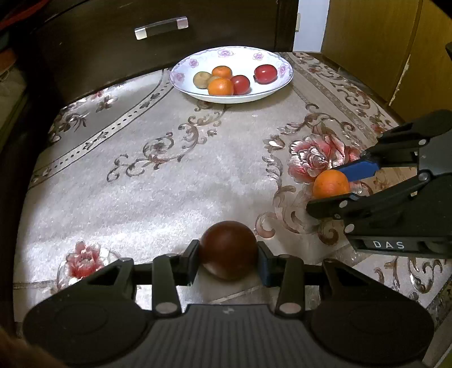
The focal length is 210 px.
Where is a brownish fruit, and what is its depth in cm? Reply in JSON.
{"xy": [202, 79], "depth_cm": 25.9}
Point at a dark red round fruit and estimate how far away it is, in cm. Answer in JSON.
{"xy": [228, 249], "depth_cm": 12.3}
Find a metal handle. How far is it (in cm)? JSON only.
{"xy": [160, 27], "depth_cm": 24.5}
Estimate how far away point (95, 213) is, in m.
0.18
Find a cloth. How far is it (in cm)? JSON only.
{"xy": [169, 175], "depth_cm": 20.7}
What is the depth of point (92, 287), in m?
0.06
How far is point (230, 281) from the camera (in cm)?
15.1
